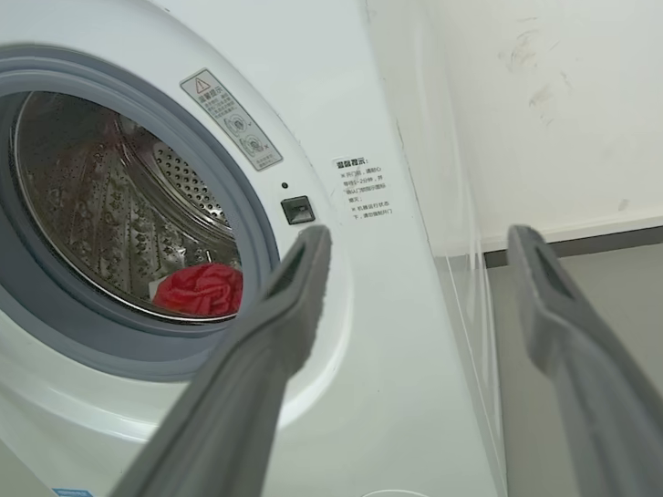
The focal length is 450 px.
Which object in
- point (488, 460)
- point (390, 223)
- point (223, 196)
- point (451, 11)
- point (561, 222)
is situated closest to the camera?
point (390, 223)

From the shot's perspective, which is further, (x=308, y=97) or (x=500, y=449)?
(x=500, y=449)

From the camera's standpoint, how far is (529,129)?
0.831 m

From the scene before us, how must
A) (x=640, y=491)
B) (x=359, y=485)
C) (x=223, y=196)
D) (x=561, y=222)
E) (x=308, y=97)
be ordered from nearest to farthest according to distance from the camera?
(x=640, y=491), (x=308, y=97), (x=223, y=196), (x=359, y=485), (x=561, y=222)

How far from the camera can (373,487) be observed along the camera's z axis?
0.519 metres

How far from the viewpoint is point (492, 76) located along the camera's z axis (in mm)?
805

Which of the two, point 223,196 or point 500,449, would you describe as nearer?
point 223,196

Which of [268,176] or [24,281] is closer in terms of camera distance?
[268,176]

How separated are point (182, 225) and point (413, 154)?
0.579m

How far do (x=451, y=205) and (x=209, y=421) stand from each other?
455mm

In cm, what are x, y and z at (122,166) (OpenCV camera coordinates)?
(-33.3, -13.5, 77.6)

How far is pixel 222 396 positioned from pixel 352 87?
0.247 m

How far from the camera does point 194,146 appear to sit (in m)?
0.361

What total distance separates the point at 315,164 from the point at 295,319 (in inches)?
9.50

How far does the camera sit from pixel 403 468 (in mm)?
486

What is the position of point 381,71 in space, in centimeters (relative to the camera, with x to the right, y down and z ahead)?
(3.1, -11.3, 27.6)

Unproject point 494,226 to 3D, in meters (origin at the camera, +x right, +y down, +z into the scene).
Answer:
(0.363, -0.048, 0.960)

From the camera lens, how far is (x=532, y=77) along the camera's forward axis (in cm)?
78.1

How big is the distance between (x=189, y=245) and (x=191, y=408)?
77.2 cm

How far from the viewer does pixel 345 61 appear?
27.6 centimetres

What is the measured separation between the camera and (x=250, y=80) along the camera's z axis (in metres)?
0.300

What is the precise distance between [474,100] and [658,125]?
35.8 centimetres

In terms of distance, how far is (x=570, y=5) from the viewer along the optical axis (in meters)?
0.698
